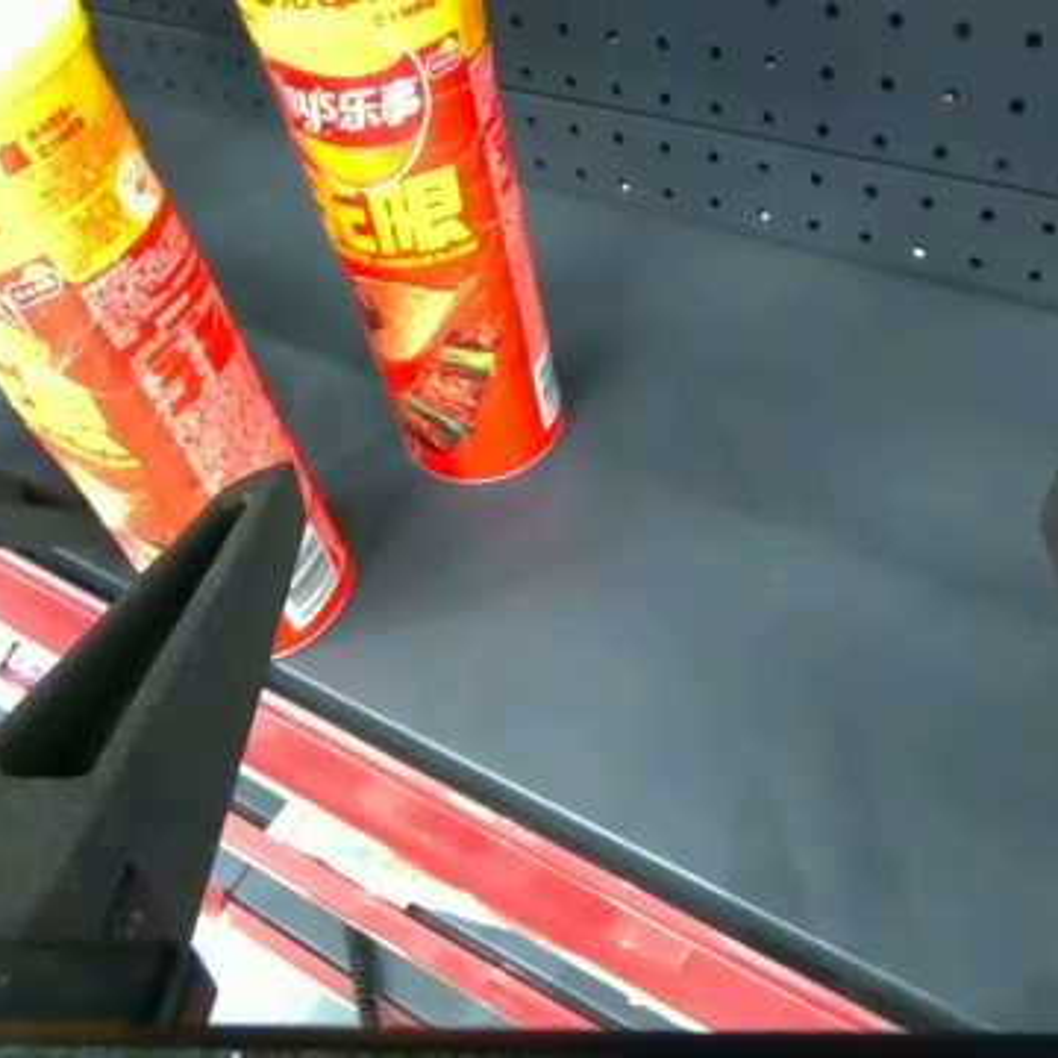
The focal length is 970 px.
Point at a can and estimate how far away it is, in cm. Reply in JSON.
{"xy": [380, 63], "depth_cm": 24.3}
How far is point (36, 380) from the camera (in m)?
0.216
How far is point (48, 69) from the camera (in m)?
0.177
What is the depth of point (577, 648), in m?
0.322
